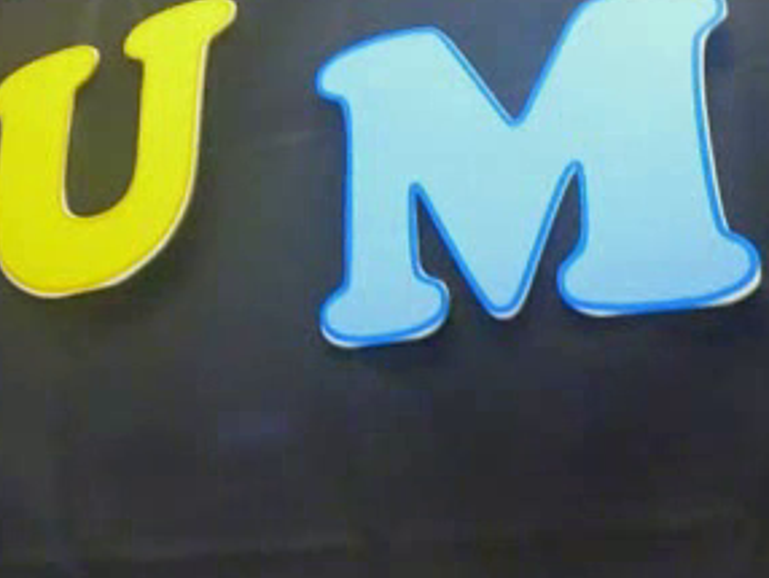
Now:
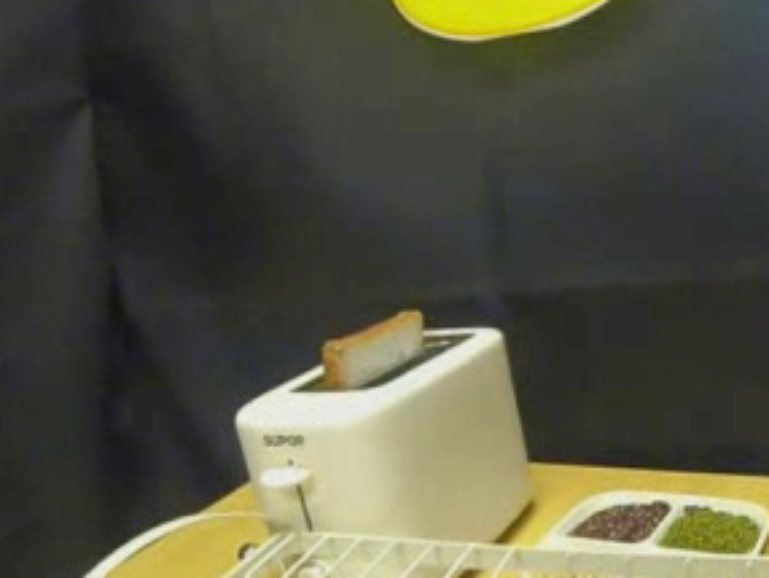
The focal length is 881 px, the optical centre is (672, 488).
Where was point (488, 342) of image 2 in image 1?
out of view
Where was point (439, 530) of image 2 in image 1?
out of view
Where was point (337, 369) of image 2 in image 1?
out of view
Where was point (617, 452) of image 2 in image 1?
out of view
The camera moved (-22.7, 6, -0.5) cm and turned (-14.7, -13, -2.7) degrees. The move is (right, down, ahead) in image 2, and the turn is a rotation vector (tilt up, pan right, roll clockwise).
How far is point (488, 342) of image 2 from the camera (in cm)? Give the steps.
Same point in image 1: out of view, so can't triangulate
Estimated depth ≈ 64.4 cm
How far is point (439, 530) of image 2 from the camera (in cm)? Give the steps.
Same point in image 1: out of view, so can't triangulate
Estimated depth ≈ 58.5 cm
